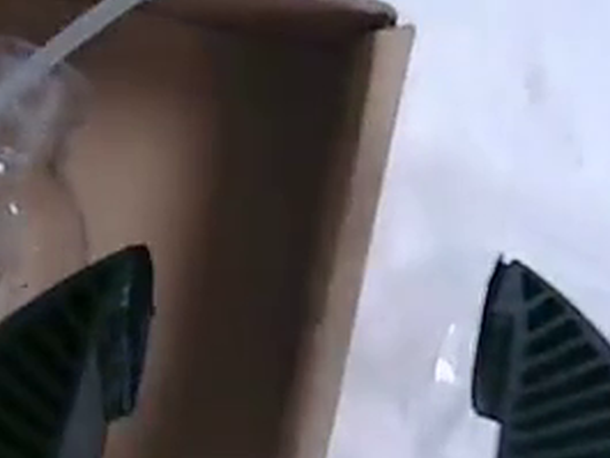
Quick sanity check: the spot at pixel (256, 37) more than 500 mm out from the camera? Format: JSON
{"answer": false}

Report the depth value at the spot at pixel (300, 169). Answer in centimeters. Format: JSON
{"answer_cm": 19.8}

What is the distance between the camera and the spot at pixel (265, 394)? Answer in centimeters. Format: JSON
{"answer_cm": 20.3}

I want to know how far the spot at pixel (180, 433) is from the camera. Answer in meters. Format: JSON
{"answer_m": 0.205}

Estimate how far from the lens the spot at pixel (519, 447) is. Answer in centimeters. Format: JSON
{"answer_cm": 10.3}

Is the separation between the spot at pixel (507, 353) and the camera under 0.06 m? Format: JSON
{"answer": false}

